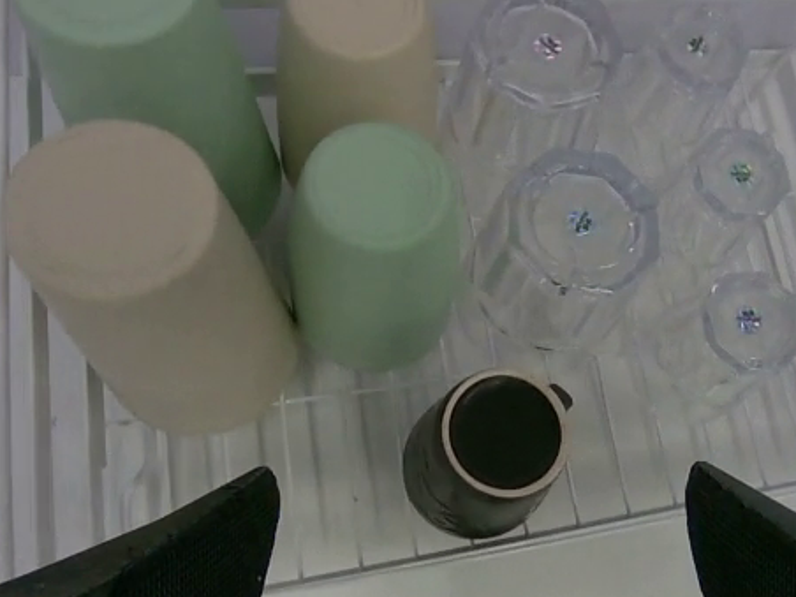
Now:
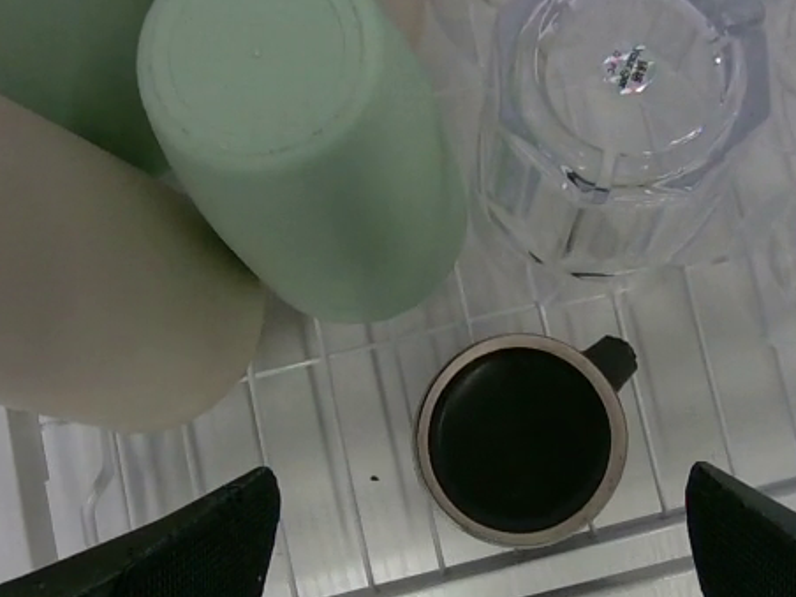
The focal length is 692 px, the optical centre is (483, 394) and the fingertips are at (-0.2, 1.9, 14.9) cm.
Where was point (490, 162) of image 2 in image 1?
[485, 269]
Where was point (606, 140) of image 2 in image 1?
[566, 259]
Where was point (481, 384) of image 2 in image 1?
[483, 396]
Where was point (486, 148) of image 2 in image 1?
[484, 260]
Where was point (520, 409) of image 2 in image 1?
[506, 414]
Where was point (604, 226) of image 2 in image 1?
[560, 311]
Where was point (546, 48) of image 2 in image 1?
[534, 204]
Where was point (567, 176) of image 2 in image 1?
[544, 277]
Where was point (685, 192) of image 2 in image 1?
[610, 295]
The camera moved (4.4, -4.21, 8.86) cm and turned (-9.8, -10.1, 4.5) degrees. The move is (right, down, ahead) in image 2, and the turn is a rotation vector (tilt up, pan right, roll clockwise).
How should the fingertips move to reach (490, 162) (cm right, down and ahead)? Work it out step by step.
Same point in image 1: (485, 269)
Lens distortion: small
With the camera's turn undone = (485, 269) rotated by (9.8, 10.1, -4.5) degrees = (596, 134)
Shift in x = 596 - 490 = 106 px
Pixels from centre = 596 - 483 = 113 px
Depth = (focal length * move right - pixels from centre * move ahead) / shift = (692 * 4.4 - 113 * 8.86) / 106 = (3044.8 - 1001.18) / 106 = 2043.62 / 106 = 19.3 cm
Right of the camera = (x - centre x) * depth / focal length = (490 - 483) * 19.3 / 692 = 0.2 cm
Down from the camera = (y - centre y) * depth / focal length = (162 - 394) * 19.3 / 692 = -6.5 cm
Offset = (right, down, depth) - fingertips = (0.2, -6.5, 19.3) - (-0.2, 1.9, 14.9) = (0.4, -8.4, 4.4) cm
Would the fingertips close on that exact spot? no
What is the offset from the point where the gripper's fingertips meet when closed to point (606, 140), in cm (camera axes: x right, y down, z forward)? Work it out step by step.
Same point in image 1: (566, 259)
Lens distortion: small
With the camera's turn undone = (566, 259) rotated by (9.8, 10.1, -4.5) degrees = (685, 111)
Shift in x = 685 - 606 = 79 px
Pixels from centre = 685 - 483 = 202 px
Depth = (focal length * move right - pixels from centre * move ahead) / shift = (692 * 4.4 - 202 * 8.86) / 79 = (3044.8 - 1789.72) / 79 = 1255.08 / 79 = 15.9 cm
Right of the camera = (x - centre x) * depth / focal length = (606 - 483) * 15.9 / 692 = 2.8 cm
Down from the camera = (y - centre y) * depth / focal length = (140 - 394) * 15.9 / 692 = -5.8 cm
Offset = (right, down, depth) - fingertips = (2.8, -5.8, 15.9) - (-0.2, 1.9, 14.9) = (3.0, -7.7, 1.0) cm
Would the fingertips close on that exact spot? no
